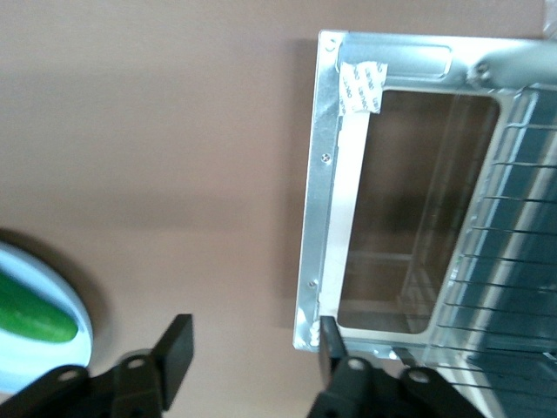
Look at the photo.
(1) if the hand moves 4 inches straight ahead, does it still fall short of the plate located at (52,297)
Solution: yes
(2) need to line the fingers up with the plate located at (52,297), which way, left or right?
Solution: left
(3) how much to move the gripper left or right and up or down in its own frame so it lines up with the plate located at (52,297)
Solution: left: 9.5 inches / down: 2.7 inches
